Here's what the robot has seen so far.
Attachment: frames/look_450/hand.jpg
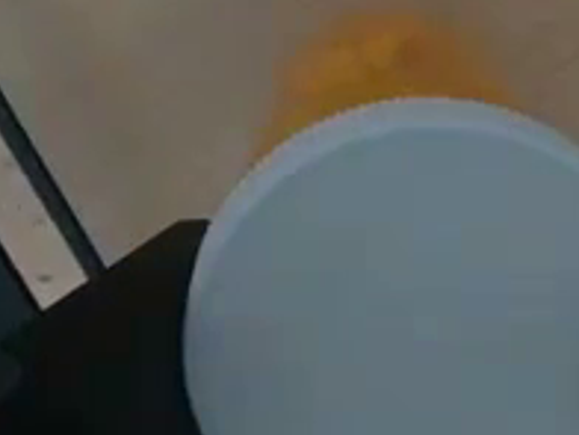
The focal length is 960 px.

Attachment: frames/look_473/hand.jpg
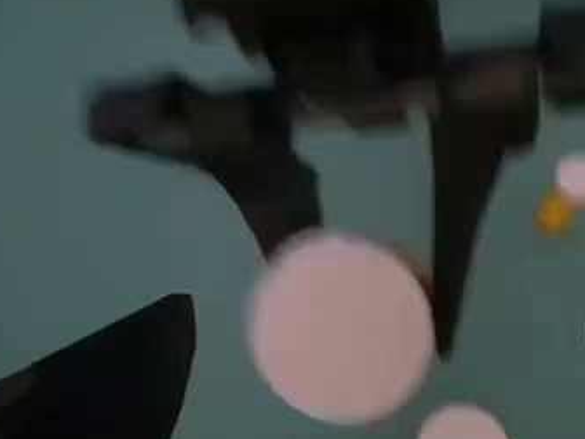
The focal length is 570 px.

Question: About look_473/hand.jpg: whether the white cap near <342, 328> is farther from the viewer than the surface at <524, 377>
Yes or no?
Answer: No.

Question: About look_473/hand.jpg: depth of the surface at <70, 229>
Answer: Approximately 0.409 meters.

